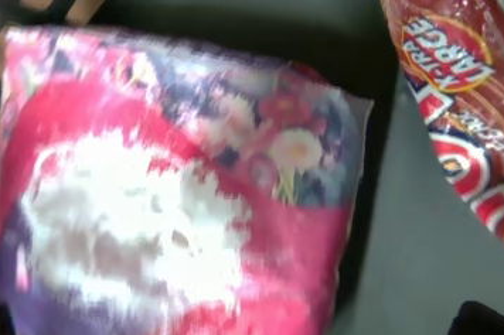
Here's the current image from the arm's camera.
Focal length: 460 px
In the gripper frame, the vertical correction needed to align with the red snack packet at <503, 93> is 0.028 m up.
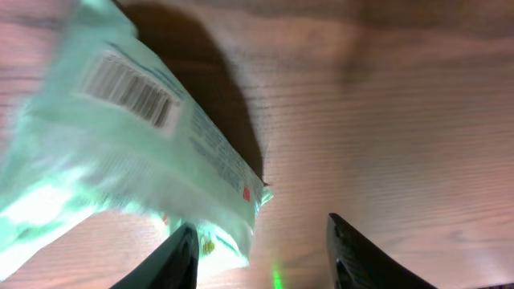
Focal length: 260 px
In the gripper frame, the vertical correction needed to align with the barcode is 0.054 m up.
